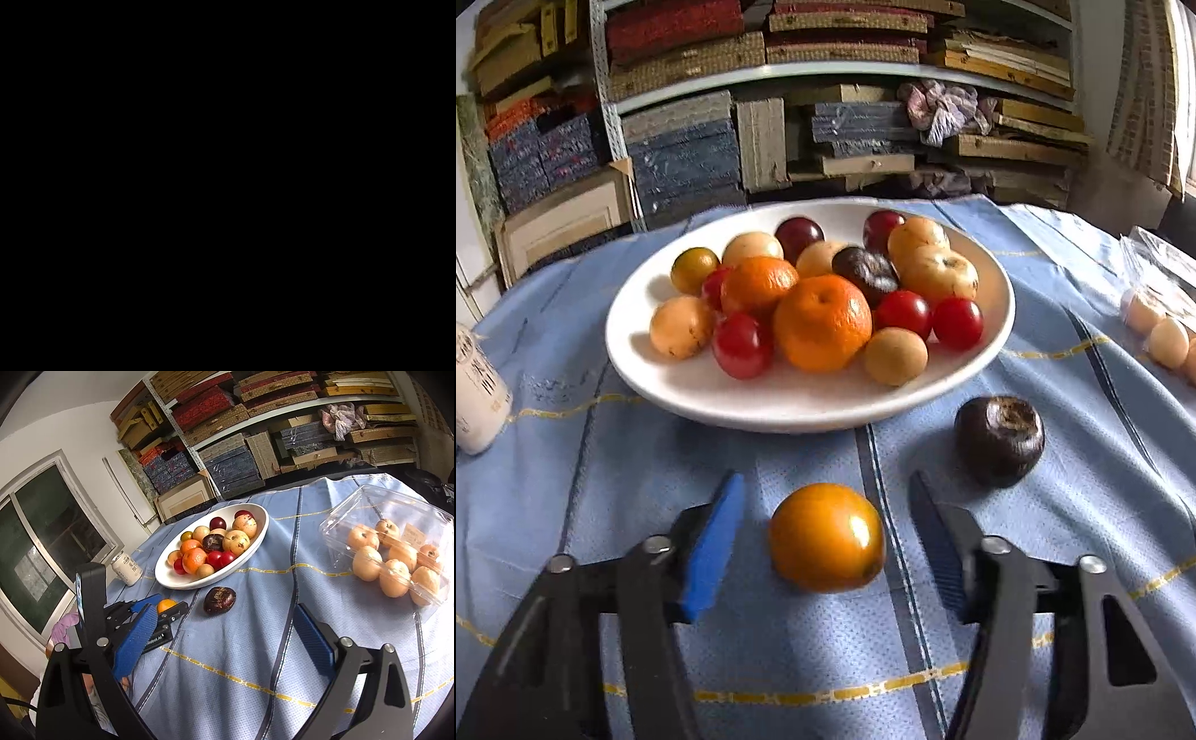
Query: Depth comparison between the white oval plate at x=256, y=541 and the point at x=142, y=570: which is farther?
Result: The point at x=142, y=570
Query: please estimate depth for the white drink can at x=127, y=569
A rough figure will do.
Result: 416 millimetres
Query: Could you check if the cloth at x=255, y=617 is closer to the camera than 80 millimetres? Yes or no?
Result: No
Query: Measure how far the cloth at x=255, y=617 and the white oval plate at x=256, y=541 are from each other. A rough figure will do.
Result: 111 millimetres
